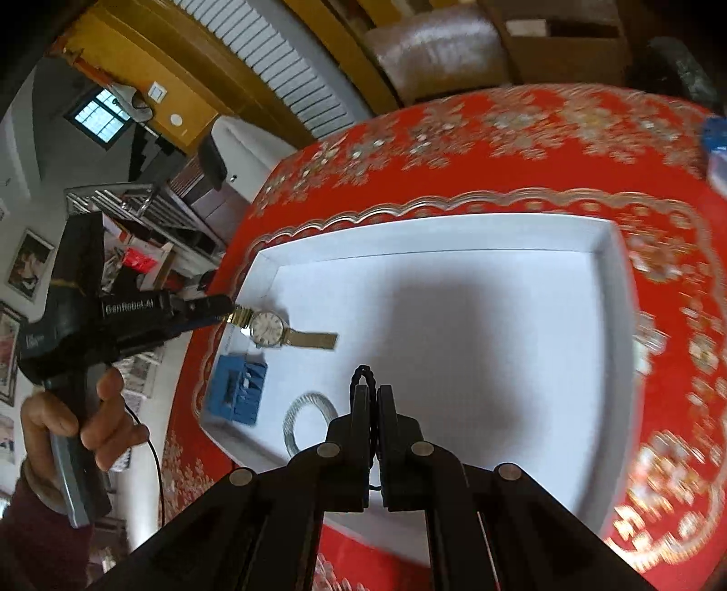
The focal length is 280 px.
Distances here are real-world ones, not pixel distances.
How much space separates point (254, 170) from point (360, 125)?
451mm

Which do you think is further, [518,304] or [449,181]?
[449,181]

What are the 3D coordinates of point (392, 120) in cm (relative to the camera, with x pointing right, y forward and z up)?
(4.0, 35.6, 31.8)

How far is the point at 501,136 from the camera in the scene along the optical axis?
0.23 meters

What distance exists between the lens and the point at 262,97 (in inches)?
28.07

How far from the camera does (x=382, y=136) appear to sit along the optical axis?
1.129 ft

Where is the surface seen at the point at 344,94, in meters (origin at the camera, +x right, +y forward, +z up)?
(-0.081, 0.760, 0.820)

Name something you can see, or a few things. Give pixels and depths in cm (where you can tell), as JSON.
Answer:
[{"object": "black braided cord", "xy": [364, 375]}, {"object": "red tablecloth", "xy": [499, 149], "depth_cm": 22.7}, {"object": "blue ring box", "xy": [239, 388]}, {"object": "silver bangle", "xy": [308, 421]}, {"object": "gold watch", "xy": [272, 329], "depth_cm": 22.6}, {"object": "white tray", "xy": [435, 232], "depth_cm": 19.8}]

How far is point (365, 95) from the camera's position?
0.70 metres

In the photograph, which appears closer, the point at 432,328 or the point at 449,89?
the point at 432,328

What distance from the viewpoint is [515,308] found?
0.544 feet

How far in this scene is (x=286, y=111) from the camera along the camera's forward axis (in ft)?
2.58

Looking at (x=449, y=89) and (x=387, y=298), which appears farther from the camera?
(x=449, y=89)

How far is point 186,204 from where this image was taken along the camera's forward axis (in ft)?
2.70

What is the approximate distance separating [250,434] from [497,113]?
1.516 ft

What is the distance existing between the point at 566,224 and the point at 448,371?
0.13 m

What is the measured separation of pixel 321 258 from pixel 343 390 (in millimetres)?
139

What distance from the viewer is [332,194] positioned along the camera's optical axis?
0.33 meters
